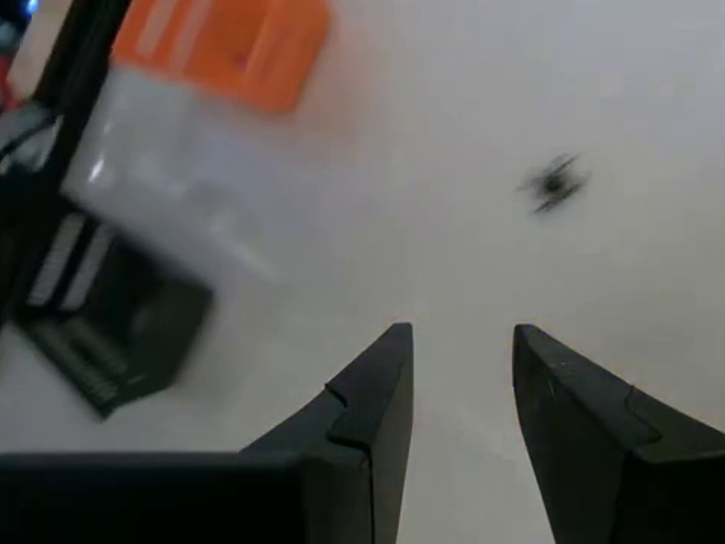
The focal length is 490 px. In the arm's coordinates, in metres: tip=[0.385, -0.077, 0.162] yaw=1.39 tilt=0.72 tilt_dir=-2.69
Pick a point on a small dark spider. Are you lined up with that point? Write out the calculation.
Small dark spider: pixel (556, 183)
Going straight down, the gripper lands at: (595, 363)
Gap right in the image ≈ -0.014 m
Gap up in the image ≈ 0.097 m
Image right, in the arm's axes = (cos(yaw), sin(yaw)) = (cos(1.39), sin(1.39)) = (0.180, 0.984)
Image up, in the arm's axes = (-sin(yaw), cos(yaw)) = (-0.984, 0.180)
Move = gap right × image right + gap up × image up = -0.014 × (0.180, 0.984) + 0.097 × (-0.984, 0.180) = (-0.098, 0.004) m
Target = tip + move = (0.385, -0.077) + (-0.098, 0.004) = (0.287, -0.073) m
Length of the move = √((-0.098)² + 0.004²) = 0.098 m
Lined up (within 0.02 m)? 0.098 ≥ 0.02, so no
